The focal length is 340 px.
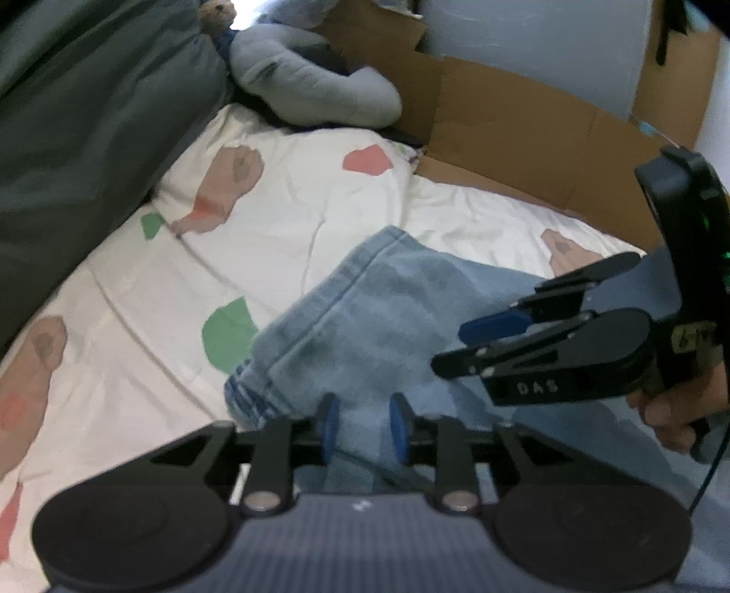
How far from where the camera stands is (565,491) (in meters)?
0.053

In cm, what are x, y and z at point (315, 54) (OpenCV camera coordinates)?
(-7.9, -44.1, 44.1)

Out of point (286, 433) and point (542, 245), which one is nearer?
point (286, 433)

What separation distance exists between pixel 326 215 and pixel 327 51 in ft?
1.316

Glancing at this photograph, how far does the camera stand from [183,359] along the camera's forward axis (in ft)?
0.722

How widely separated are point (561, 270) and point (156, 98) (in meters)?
0.539

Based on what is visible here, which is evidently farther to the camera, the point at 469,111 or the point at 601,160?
the point at 469,111

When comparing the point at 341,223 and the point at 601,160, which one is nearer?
the point at 341,223

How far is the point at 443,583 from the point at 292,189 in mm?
376

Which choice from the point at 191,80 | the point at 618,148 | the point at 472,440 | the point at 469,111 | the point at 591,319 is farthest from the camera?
the point at 469,111

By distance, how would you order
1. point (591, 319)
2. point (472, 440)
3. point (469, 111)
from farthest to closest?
point (469, 111) > point (591, 319) > point (472, 440)

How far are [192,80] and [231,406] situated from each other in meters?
0.417

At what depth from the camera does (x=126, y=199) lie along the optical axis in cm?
31.8

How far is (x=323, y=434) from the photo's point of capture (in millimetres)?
95

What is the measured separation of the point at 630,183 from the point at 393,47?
0.509 metres

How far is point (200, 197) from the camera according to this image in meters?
0.354

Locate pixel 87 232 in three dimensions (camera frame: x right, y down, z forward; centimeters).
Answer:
(-31.4, -9.3, 28.1)

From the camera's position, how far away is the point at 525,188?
573 millimetres

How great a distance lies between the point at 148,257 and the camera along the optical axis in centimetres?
29.5

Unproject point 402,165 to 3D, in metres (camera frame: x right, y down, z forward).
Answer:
(0.054, -0.200, 0.422)

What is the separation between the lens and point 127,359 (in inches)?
8.55

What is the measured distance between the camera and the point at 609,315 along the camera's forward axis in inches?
5.05

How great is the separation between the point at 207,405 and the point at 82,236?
27.1 centimetres
